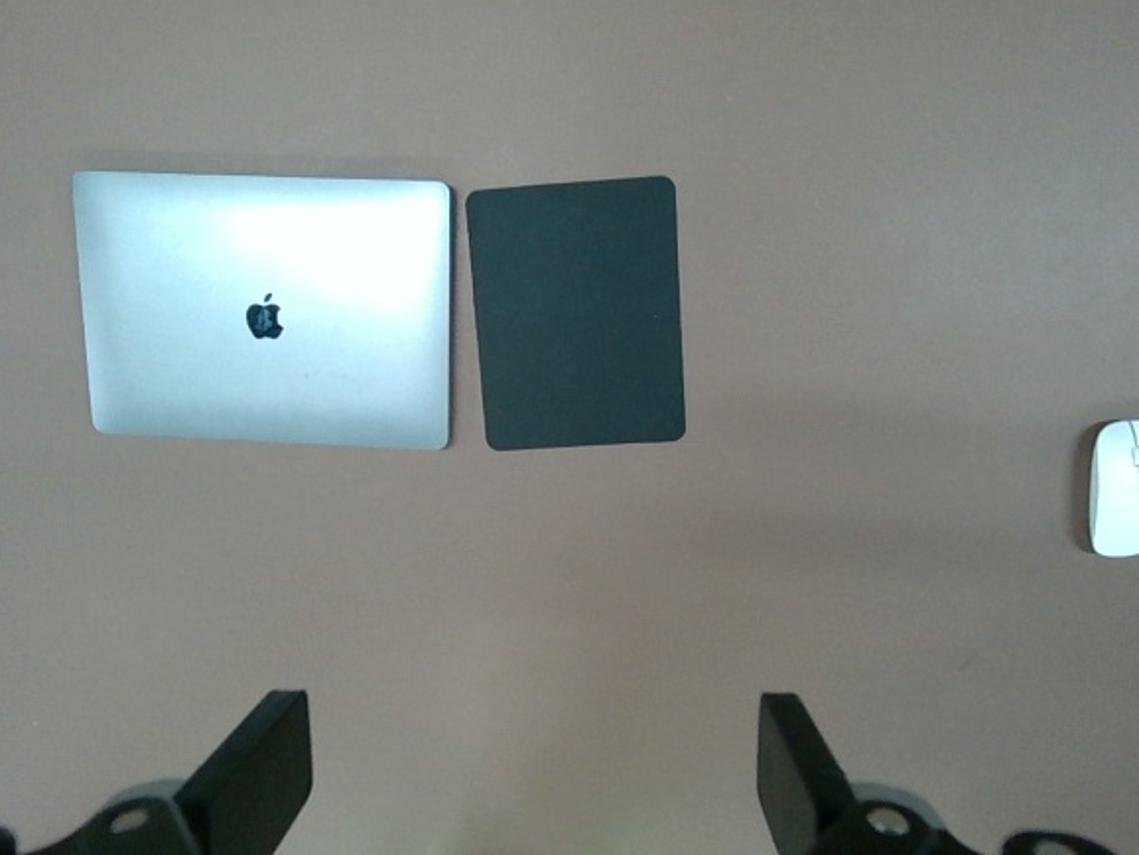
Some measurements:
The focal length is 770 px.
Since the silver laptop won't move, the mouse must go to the left in the image to meet it.
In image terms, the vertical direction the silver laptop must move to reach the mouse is down.
